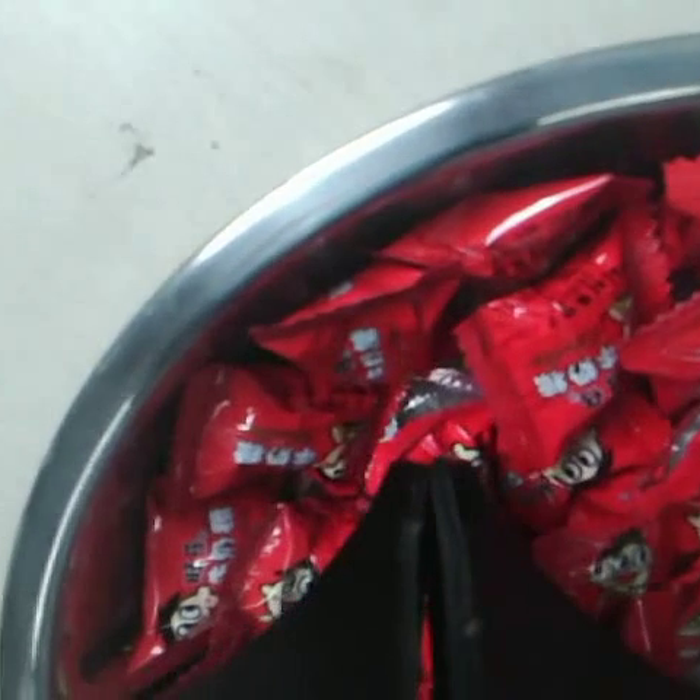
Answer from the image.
How far do I shift left or right to line up with the steel bowl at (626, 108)?
A: left 25 mm B: right 25 mm
B
Tell me how far into the scene the steel bowl sits, measured from the camera.
A: 132 mm B: 92 mm C: 65 mm
B
